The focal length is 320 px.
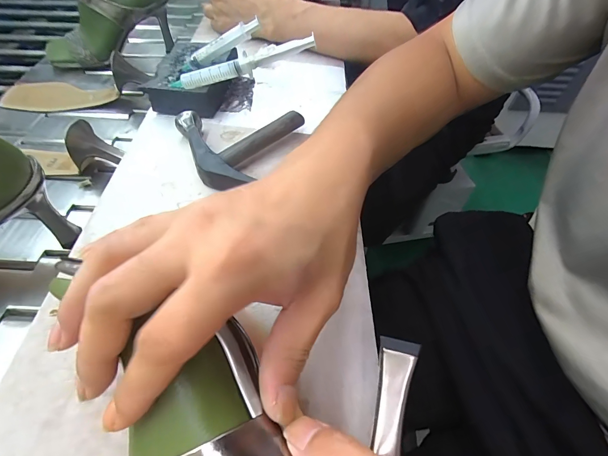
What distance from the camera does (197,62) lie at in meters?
0.377

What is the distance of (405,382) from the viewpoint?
159 millimetres

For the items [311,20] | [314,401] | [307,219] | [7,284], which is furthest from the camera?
[311,20]

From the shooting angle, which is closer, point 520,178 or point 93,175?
point 93,175

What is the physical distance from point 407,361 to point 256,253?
9.7cm

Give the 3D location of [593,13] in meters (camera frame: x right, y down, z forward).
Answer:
(0.199, -0.148, 0.218)

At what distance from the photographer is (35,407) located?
0.652 feet

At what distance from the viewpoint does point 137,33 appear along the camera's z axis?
25.03 inches

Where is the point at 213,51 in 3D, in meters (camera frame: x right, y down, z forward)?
(-0.106, -0.206, 0.369)

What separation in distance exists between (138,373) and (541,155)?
1.857 metres

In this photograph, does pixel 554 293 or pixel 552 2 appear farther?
pixel 554 293

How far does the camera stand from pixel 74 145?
0.369 m

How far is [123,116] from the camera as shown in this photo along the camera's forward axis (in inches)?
18.90

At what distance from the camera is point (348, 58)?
1.578ft

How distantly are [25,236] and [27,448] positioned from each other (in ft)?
0.793

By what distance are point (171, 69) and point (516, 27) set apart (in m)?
0.361

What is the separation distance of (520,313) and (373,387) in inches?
7.63

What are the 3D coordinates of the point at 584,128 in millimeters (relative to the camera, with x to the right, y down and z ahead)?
(220, -78, 249)

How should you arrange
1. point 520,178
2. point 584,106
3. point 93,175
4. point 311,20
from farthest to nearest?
point 520,178, point 311,20, point 93,175, point 584,106

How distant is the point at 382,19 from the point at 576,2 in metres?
0.289

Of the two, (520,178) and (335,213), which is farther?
(520,178)

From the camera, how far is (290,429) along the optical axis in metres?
0.150

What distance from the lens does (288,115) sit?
35.5 centimetres
